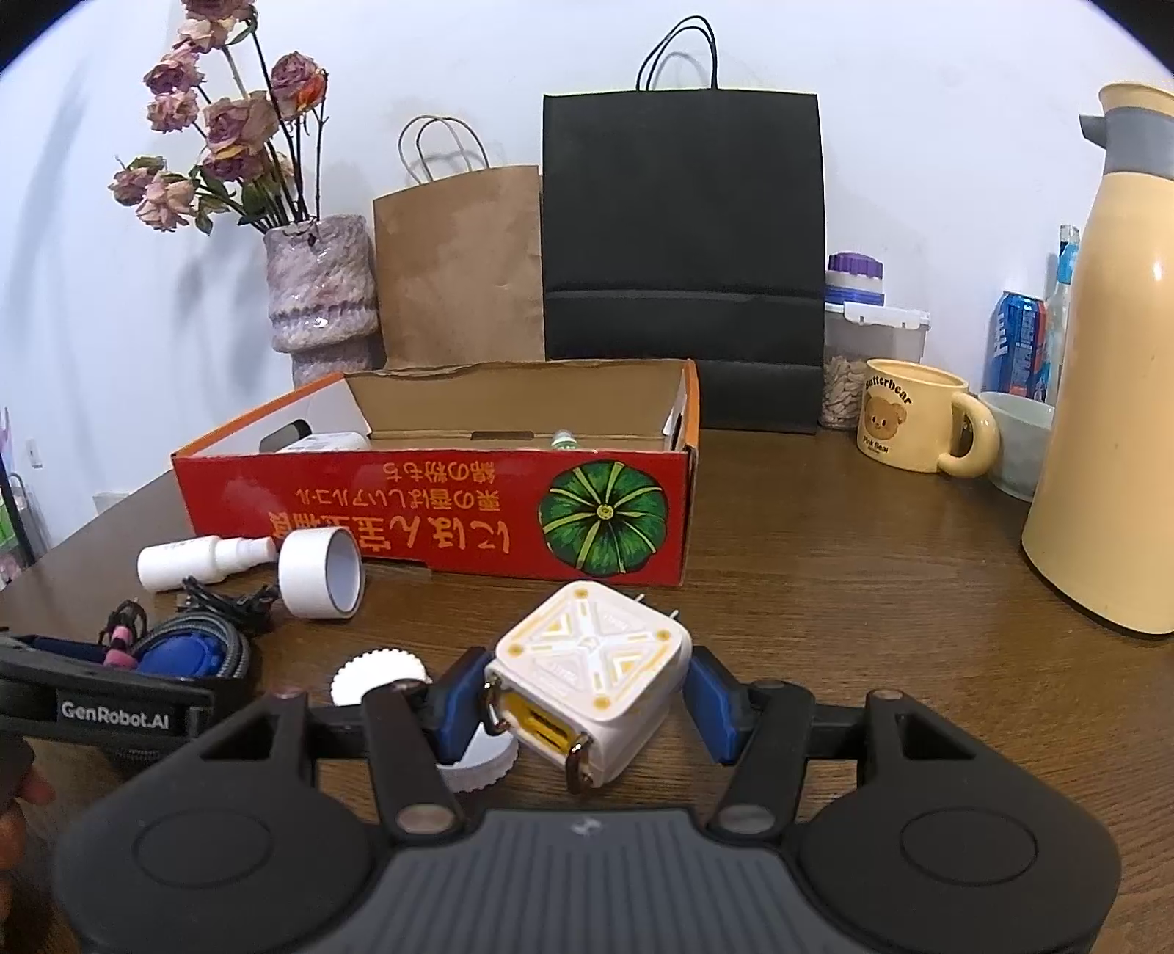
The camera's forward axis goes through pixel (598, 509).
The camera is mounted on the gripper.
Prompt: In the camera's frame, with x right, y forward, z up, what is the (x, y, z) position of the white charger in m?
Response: (0.000, 0.118, -0.033)

